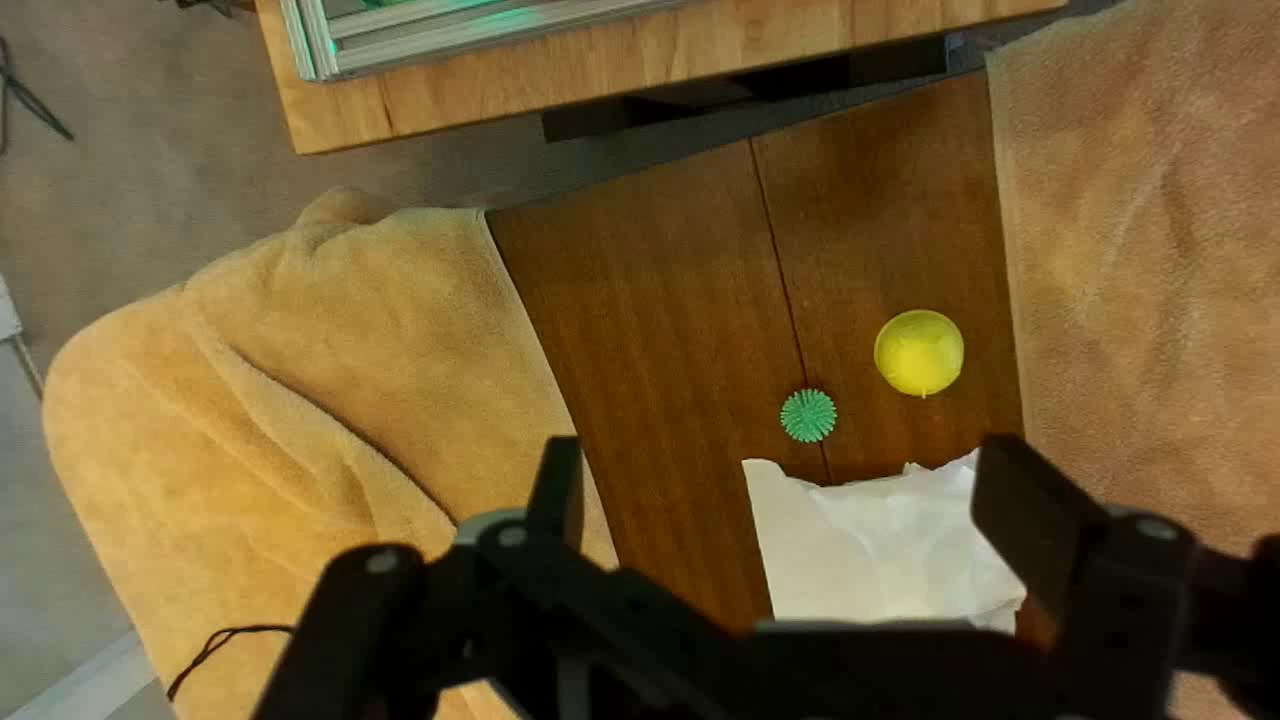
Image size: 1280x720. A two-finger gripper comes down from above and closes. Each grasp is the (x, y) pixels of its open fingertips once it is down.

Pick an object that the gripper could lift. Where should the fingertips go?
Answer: [[769, 404], [849, 417]]

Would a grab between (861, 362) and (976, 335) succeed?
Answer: Yes

